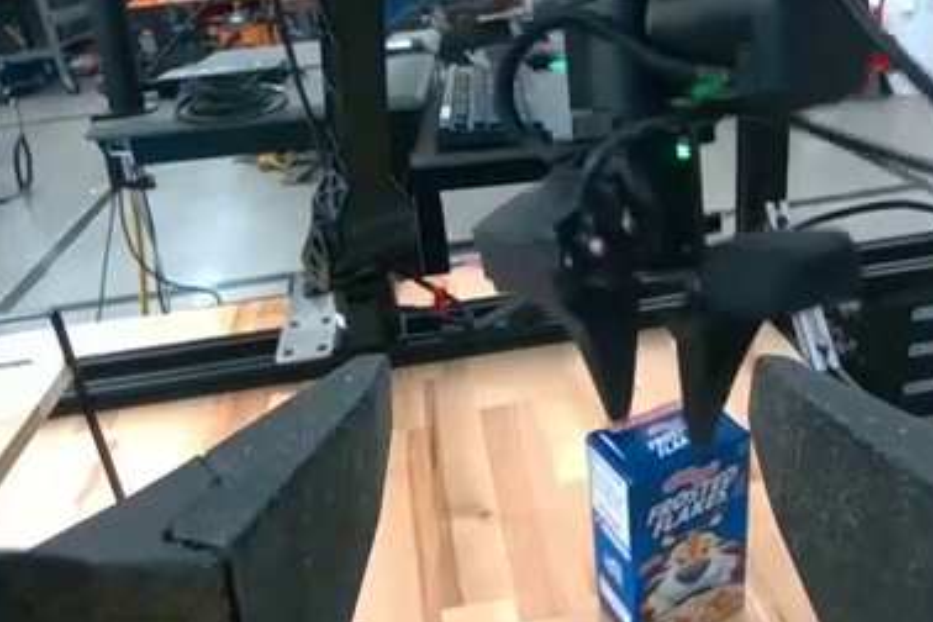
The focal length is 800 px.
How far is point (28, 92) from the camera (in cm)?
568.6
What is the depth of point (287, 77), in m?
1.183
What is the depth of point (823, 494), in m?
0.087
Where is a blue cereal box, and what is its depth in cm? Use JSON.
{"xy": [672, 485], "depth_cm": 38.4}
